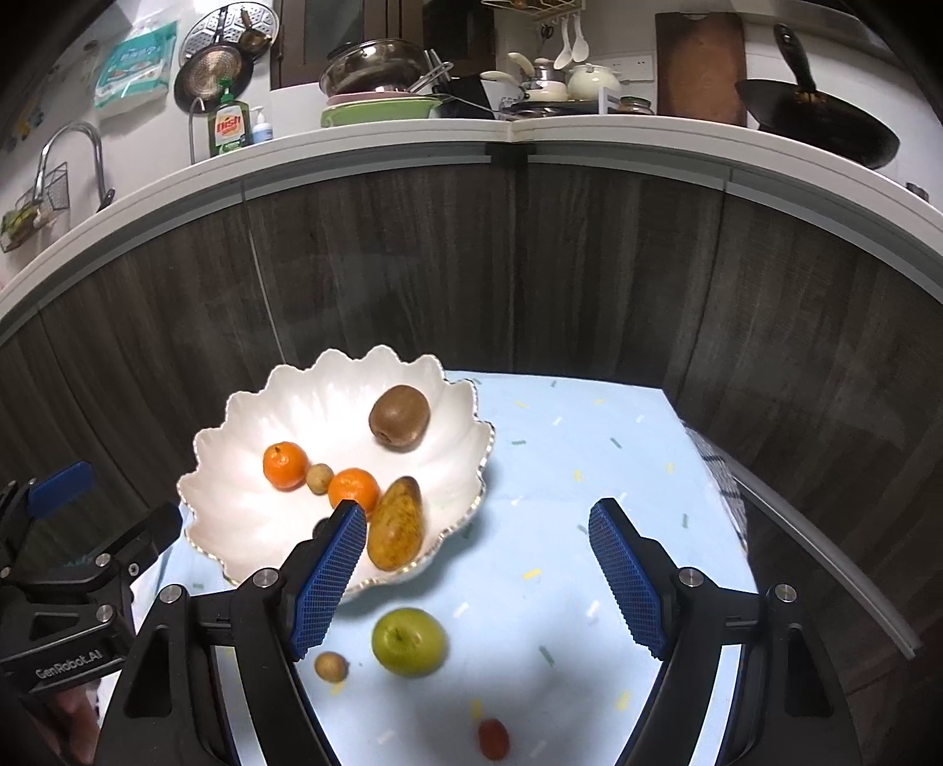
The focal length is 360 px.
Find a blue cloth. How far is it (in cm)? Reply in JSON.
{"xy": [590, 448], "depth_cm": 35.5}
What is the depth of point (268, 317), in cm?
46.6
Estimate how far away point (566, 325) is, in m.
0.591
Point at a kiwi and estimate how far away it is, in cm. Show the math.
Pixel: (399, 417)
Edge pixels: (385, 447), (414, 388)
Size in pixels = √((414 − 385)² + (447 − 388)²) = 66 px
Physical size ≈ 6.4 cm
Distance from the camera = focal length × physical size ÷ size in pixels = 360 × 6.4 ÷ 66 = 34.9 cm
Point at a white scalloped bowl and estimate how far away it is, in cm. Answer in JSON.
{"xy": [235, 518], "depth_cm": 26.3}
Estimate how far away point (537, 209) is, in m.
0.536
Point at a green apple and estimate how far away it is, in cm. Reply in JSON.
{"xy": [409, 641], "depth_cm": 18.1}
